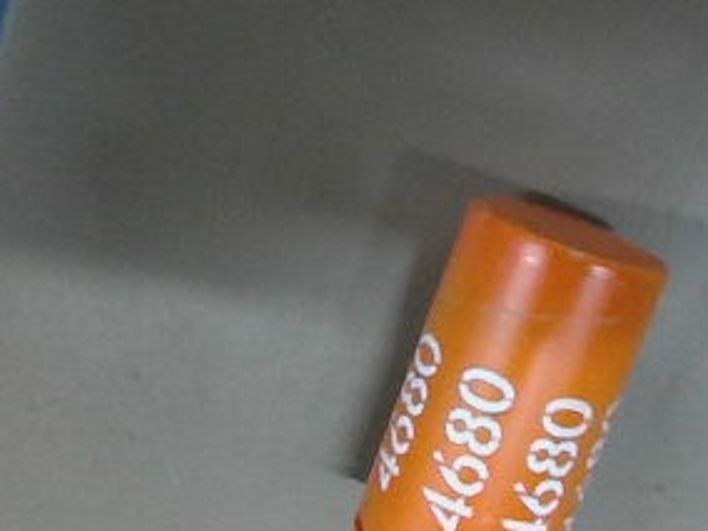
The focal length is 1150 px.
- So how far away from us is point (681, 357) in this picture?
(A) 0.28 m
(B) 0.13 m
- (A)
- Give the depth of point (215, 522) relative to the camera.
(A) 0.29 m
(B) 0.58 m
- (A)
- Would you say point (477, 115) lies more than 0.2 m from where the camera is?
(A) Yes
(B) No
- (A)
